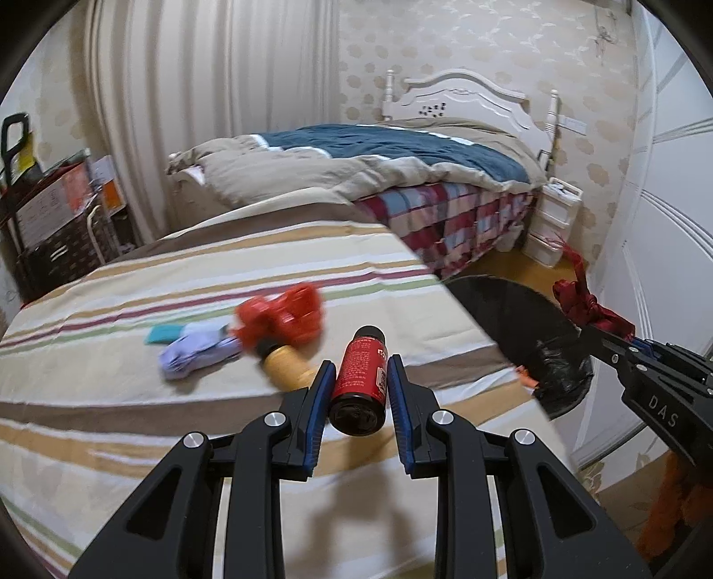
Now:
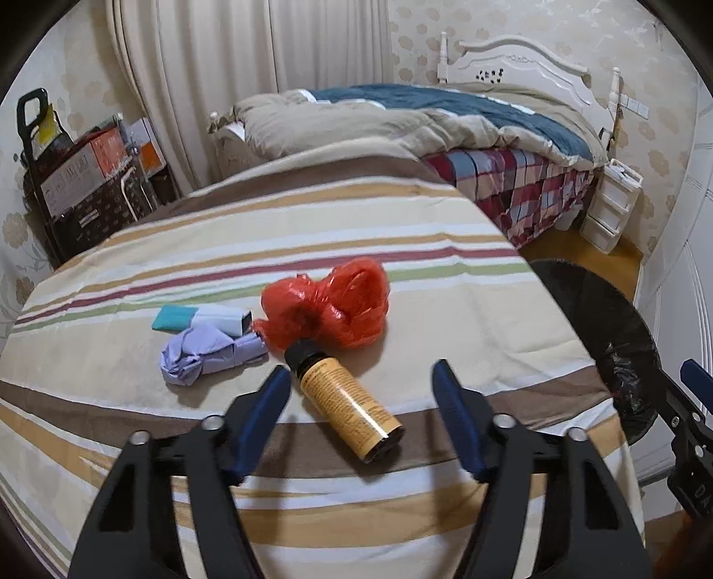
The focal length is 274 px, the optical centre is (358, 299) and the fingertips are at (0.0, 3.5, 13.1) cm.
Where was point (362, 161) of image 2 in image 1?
[305, 208]
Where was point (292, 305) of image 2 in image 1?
[257, 315]
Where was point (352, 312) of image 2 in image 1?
[299, 314]
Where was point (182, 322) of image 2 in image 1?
[172, 336]
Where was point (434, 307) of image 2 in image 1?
[359, 314]
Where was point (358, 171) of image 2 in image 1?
[303, 217]
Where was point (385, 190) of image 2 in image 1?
[325, 231]
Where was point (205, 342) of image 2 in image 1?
[195, 345]
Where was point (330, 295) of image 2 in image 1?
[284, 306]
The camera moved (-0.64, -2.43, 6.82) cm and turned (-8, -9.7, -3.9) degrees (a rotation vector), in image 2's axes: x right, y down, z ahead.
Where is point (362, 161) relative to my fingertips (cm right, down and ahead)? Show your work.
In image 1: (305, 208)
Lens distortion: small
With the camera's turn undone = (305, 208) rotated by (8, 9.7, 3.9) degrees = (358, 163)
Shift in x = 358 − 362 = -4 px, too small to triangulate
Depth by eye ≈ 28.3 cm
Right of the camera ≈ 0.5 cm
Down from the camera ≈ -15.8 cm
From the fingertips = (right, down, depth) − fingertips = (0.5, -15.8, 28.3) − (0.0, 3.5, 13.1) = (0.5, -19.3, 15.2) cm
Is that point where the fingertips would close? no
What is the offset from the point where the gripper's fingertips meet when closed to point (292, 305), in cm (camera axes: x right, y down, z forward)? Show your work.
In image 1: (257, 315)
Lens distortion: small
With the camera's turn undone = (257, 315) rotated by (8, 9.7, 3.9) degrees = (307, 272)
Shift in y = 272 − 305 = -33 px
Pixels from centre = 272 − 299 = -27 px
Depth = (focal length × move down − pixels from centre × move ahead) / shift = (274 × (-2.43) − (-27) × 6.82) / (-33) = (-665.82 − (-184.14)) / (-33) = -481.68 / (-33) = 14.6 cm
Right of the camera = (x − centre x) × depth / focal length = (292 − 358) × 14.6 / 274 = -3.5 cm
Down from the camera = (y − centre y) × depth / focal length = (305 − 299) × 14.6 / 274 = 0.3 cm
From the fingertips = (right, down, depth) − fingertips = (-3.5, 0.3, 14.6) − (0.0, 3.5, 13.1) = (-3.5, -3.2, 1.5) cm
Is that point where the fingertips would close? no
